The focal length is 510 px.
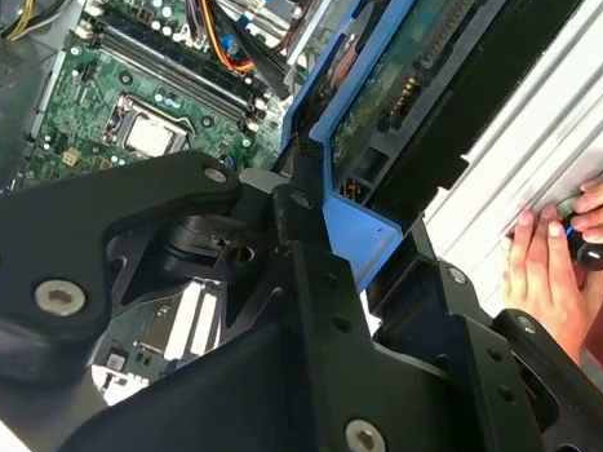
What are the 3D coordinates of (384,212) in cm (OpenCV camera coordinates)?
(2.2, -0.4, 13.5)

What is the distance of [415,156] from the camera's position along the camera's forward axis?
0.13 meters

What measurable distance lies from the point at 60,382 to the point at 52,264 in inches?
0.65

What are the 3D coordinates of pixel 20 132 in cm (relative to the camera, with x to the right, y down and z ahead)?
(-24.3, -8.1, 44.3)

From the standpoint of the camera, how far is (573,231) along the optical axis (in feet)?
1.61

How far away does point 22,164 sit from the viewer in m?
0.48

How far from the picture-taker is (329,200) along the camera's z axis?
0.13 metres

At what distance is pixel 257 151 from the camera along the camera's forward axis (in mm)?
467

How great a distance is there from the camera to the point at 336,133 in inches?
6.04

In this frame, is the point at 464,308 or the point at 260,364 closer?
the point at 260,364

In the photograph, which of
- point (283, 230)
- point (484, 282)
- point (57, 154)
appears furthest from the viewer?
point (484, 282)

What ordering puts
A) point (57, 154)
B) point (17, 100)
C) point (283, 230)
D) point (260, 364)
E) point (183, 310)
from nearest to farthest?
point (260, 364)
point (283, 230)
point (17, 100)
point (57, 154)
point (183, 310)

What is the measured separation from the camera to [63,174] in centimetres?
48.4

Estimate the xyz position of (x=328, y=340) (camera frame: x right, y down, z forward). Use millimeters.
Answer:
(4, 17, 79)

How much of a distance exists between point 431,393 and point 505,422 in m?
0.01

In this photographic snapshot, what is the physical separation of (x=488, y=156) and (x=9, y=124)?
1.381ft

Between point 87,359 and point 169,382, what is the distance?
0.46 inches

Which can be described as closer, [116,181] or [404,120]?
[116,181]

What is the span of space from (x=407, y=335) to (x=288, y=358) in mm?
52

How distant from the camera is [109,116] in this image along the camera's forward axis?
450 mm

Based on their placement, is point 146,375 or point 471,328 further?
point 146,375

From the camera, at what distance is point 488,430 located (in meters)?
0.08

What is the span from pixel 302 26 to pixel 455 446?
29.2 centimetres
